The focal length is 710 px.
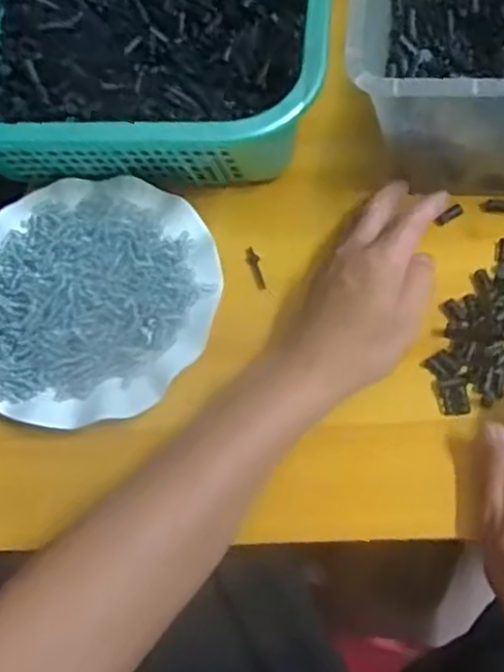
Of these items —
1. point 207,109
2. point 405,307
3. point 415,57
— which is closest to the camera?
point 405,307

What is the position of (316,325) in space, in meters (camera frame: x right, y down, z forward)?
(0.041, -0.007, 0.435)

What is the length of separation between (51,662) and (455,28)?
19.27 inches

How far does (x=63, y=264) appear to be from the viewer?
1.722 ft

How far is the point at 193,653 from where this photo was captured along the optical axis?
0.48 meters

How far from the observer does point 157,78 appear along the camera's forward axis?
0.55 m

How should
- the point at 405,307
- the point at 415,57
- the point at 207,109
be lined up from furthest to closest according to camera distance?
the point at 207,109, the point at 415,57, the point at 405,307

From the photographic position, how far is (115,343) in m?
0.50

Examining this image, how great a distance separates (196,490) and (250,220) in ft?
0.72

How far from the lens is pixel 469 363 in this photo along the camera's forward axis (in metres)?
0.46

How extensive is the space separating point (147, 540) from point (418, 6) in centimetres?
41.8

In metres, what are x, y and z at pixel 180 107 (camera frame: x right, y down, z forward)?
(-0.049, -0.166, 0.530)

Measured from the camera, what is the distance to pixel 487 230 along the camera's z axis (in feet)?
1.61

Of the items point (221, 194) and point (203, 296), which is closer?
point (203, 296)

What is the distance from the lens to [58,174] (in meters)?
0.56

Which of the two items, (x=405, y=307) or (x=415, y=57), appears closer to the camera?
(x=405, y=307)

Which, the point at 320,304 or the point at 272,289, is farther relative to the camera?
the point at 272,289

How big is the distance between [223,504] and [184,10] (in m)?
0.39

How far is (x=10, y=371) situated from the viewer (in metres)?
0.50

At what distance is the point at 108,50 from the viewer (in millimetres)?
563

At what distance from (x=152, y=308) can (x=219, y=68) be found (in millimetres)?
194

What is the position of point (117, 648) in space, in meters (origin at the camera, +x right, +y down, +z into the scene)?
(-0.064, 0.156, 0.374)

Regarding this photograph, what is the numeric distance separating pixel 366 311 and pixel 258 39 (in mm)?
245
